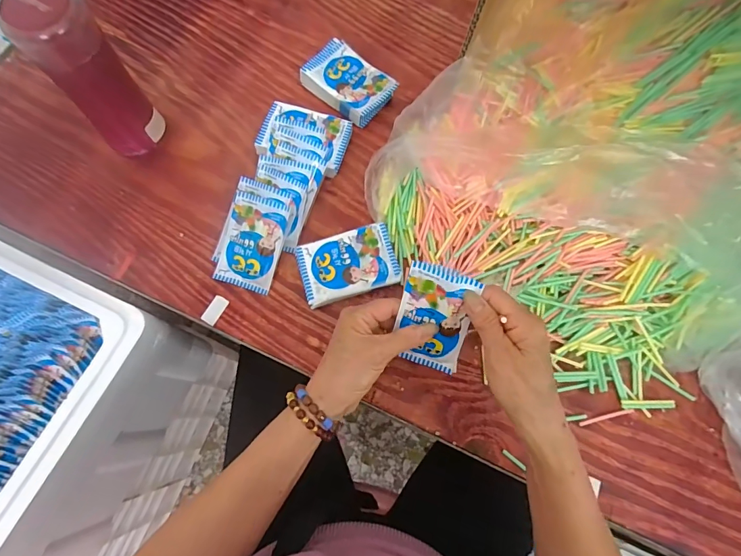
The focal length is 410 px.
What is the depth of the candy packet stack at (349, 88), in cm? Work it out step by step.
Opposite edges: (312, 56), (381, 107)
Physical span ≈ 11.4 cm
Span in pixels = √((381 - 312)² + (107 - 56)²) = 86 px
Depth = focal length · physical span / span in pixels = 410 · 11.4 / 86 = 54.3 cm
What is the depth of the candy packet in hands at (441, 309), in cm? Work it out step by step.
Opposite edges: (449, 269), (417, 364)
Physical span ≈ 9.1 cm
Span in pixels = √((449 - 417)² + (364 - 269)²) = 100 px
Depth = focal length · physical span / span in pixels = 410 · 9.1 / 100 = 37.3 cm
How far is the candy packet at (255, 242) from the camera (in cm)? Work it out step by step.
Opposite edges: (265, 198), (237, 286)
Physical span ≈ 10.5 cm
Span in pixels = √((265 - 237)² + (286 - 198)²) = 92 px
Depth = focal length · physical span / span in pixels = 410 · 10.5 / 92 = 46.8 cm
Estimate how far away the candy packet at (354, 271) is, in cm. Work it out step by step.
Opposite edges: (301, 279), (393, 250)
Physical span ≈ 11.0 cm
Span in pixels = √((393 - 301)² + (279 - 250)²) = 96 px
Depth = focal length · physical span / span in pixels = 410 · 11.0 / 96 = 47.0 cm
